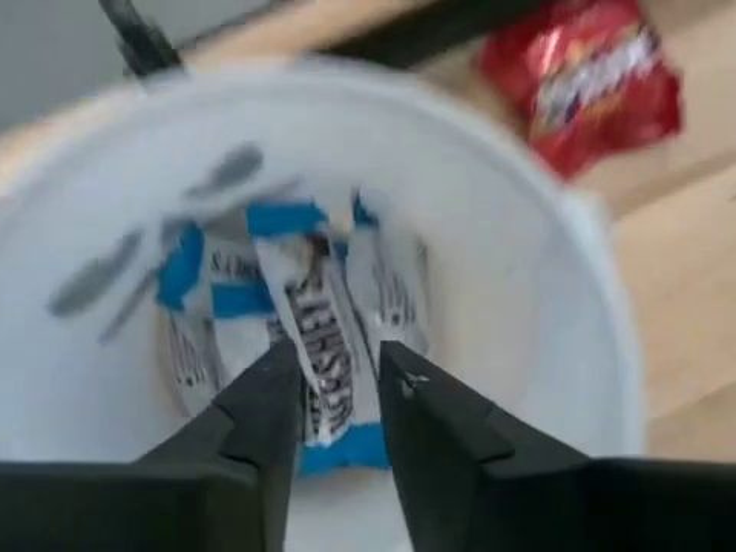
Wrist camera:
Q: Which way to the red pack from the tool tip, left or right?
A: Right
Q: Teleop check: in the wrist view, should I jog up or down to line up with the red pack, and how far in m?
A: 0.064 metres up
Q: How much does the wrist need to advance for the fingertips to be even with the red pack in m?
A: 0.116 metres
